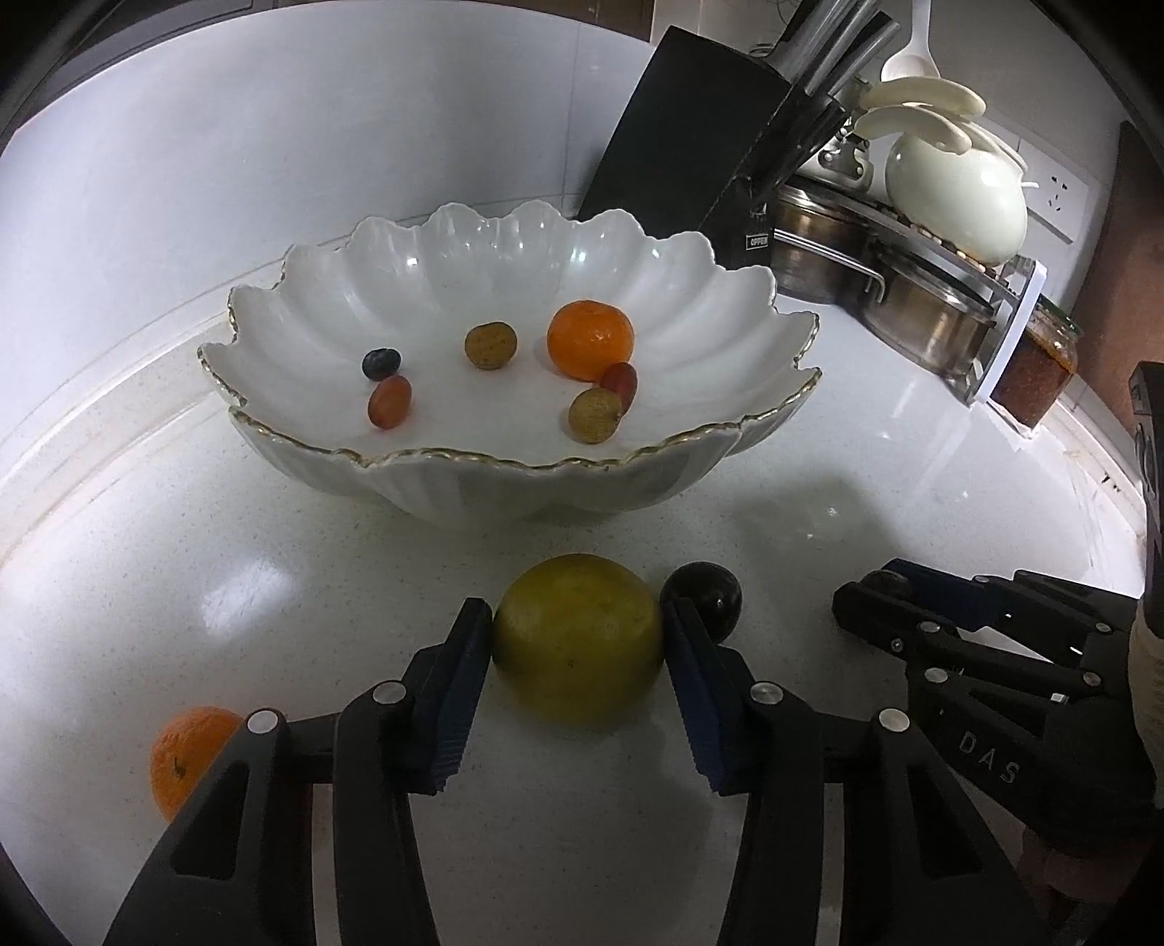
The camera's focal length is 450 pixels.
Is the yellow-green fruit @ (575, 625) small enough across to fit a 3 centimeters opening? No.
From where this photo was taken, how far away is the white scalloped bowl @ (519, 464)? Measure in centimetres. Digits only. 9.9
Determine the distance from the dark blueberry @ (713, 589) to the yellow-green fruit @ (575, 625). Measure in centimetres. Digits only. 5.3
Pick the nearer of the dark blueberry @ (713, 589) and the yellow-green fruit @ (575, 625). yellow-green fruit
